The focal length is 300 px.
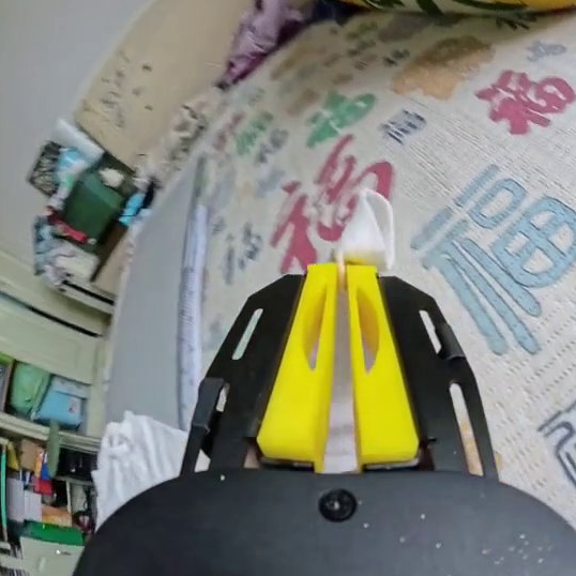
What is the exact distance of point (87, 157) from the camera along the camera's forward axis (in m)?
1.539

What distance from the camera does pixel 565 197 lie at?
196 mm

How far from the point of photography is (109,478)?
588 millimetres

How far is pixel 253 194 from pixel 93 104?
161.1cm

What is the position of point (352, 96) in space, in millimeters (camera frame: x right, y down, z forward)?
(121, -390, 529)

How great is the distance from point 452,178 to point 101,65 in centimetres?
196.5

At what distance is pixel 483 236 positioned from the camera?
25.0cm

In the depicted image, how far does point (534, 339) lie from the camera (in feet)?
0.614

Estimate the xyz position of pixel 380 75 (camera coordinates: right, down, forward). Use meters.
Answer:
(0.176, -0.437, 0.504)

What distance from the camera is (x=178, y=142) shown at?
1.258m

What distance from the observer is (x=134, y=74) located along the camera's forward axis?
132.9 centimetres

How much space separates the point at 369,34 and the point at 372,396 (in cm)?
93.4

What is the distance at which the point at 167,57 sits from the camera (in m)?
1.291

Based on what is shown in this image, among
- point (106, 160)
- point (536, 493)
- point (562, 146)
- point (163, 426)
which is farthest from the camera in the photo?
point (106, 160)

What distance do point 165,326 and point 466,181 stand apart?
636mm

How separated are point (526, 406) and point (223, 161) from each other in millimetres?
935

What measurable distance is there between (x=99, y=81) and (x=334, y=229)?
1.863 meters

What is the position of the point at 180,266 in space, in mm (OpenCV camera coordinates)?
(-268, -51, 728)

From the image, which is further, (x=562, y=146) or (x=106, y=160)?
(x=106, y=160)

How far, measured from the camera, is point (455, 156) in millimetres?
305

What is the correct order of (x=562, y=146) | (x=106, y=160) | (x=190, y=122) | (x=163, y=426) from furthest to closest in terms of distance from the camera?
(x=106, y=160)
(x=190, y=122)
(x=163, y=426)
(x=562, y=146)

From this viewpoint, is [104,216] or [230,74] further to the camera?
[104,216]

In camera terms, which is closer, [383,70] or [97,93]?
[383,70]
